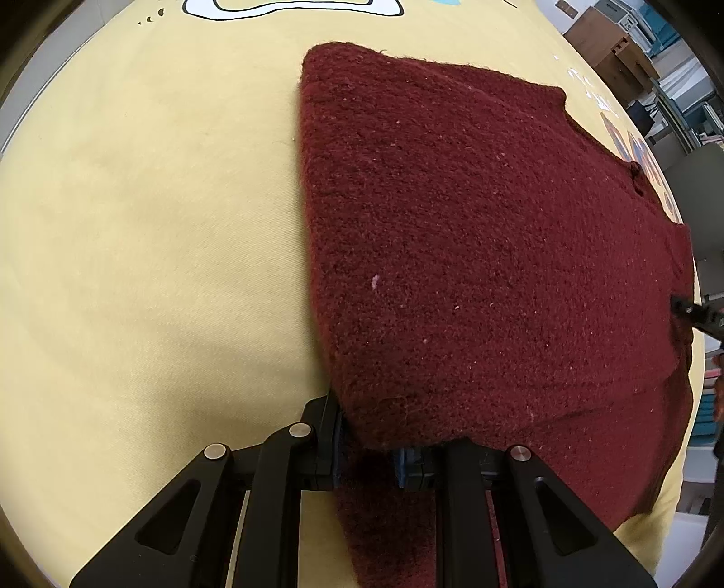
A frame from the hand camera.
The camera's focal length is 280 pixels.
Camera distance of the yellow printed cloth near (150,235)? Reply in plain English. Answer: By my estimate, the yellow printed cloth near (150,235) is 0.081 m from the camera.
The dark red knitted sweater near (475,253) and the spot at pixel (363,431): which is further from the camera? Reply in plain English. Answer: From the camera's viewpoint, the farther of the dark red knitted sweater near (475,253) and the spot at pixel (363,431) is the dark red knitted sweater near (475,253).
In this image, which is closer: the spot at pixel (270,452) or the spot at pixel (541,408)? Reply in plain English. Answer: Comparing the spot at pixel (270,452) with the spot at pixel (541,408), the nearer to the camera is the spot at pixel (270,452).
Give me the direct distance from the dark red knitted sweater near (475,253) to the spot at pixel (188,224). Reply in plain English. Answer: The spot at pixel (188,224) lies at a distance from the dark red knitted sweater near (475,253) of about 0.111 m.
